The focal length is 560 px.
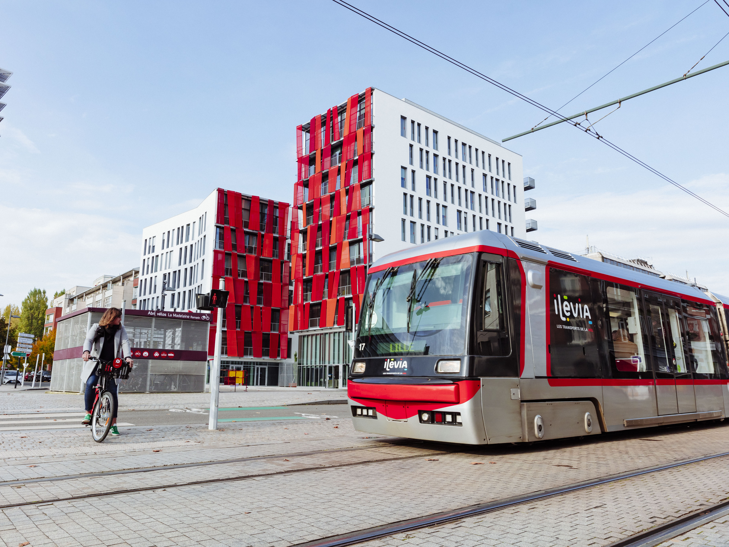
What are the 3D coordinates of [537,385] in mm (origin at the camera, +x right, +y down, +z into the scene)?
(2310, 1498, 7564)

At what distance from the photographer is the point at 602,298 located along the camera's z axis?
9.25 meters

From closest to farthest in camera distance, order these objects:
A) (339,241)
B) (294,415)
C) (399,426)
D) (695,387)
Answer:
(399,426) → (695,387) → (294,415) → (339,241)

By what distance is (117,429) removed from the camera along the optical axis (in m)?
8.26

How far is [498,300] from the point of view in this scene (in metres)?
7.42

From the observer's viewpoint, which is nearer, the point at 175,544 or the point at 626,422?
the point at 175,544

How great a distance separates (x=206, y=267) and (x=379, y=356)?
54.6 metres

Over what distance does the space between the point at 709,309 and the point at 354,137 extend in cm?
4336

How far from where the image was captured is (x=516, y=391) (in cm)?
728

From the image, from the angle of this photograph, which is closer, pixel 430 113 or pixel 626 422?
pixel 626 422

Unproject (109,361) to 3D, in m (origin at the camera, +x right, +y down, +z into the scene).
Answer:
(-3.62, 1.24, 7.81)

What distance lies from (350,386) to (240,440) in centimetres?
186

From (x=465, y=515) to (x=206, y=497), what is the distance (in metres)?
2.10

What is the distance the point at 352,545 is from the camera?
3521 millimetres

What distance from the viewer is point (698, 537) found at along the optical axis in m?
3.88

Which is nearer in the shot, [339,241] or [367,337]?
[367,337]

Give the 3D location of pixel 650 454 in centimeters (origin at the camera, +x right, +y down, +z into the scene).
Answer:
(393, 249, 781)

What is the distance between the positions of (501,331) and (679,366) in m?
5.58

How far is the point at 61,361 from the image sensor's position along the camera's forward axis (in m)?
28.5

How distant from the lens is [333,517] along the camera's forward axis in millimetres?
4116

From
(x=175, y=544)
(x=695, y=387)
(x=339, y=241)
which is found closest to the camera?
(x=175, y=544)

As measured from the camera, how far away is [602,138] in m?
12.2

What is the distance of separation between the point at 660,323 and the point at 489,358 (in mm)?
5329
